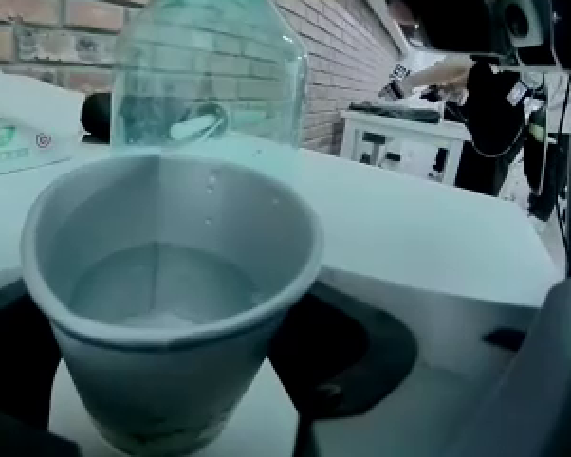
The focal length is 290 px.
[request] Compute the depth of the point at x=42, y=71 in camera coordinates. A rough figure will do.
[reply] 25 cm
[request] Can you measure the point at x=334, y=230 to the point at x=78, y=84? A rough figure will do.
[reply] 40 cm
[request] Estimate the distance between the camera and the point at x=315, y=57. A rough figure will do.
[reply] 106 cm
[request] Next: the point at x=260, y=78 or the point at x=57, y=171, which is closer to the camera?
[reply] the point at x=260, y=78
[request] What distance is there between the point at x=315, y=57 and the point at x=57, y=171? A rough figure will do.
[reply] 110 cm
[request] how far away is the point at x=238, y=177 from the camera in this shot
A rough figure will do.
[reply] 12 cm
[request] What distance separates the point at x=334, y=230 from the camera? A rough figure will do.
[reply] 27 cm
